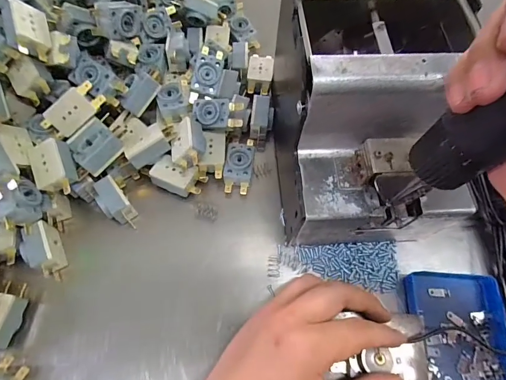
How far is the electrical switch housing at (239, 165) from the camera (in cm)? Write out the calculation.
Edge pixels: (238, 142), (230, 193)
True size ≈ 5.0 cm
Apparent size = √((238 − 230)² + (193 − 142)²) = 52 px
Focal length ≈ 320 px
Depth = focal length × true size / apparent size = 320 × 5.0 / 52 = 30.8 cm
